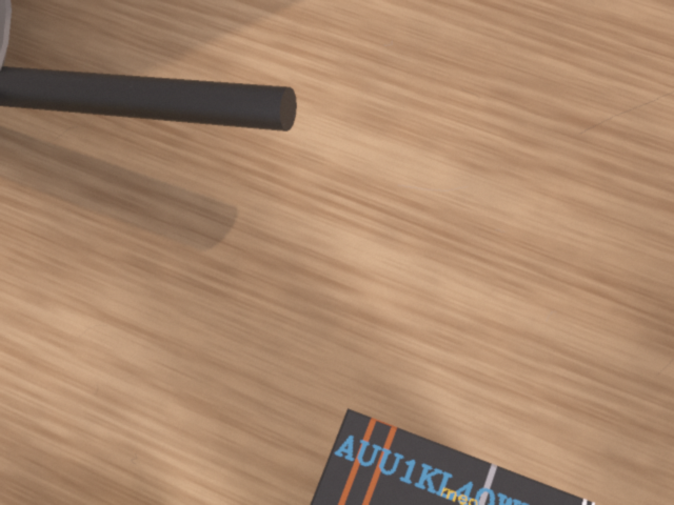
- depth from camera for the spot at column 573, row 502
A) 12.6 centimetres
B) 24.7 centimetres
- B
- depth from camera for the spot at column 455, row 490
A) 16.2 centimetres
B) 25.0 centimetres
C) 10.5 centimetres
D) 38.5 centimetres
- B
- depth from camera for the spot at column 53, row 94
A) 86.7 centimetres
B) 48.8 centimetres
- B
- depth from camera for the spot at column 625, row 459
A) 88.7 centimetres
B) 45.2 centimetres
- B
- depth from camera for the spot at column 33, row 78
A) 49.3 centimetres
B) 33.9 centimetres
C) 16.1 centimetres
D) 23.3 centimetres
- A
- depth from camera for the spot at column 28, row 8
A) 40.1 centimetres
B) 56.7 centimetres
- B
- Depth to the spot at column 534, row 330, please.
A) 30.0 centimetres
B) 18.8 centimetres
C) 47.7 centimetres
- C
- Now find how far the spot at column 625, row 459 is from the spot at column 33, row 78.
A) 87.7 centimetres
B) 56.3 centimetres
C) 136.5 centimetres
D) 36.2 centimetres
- D
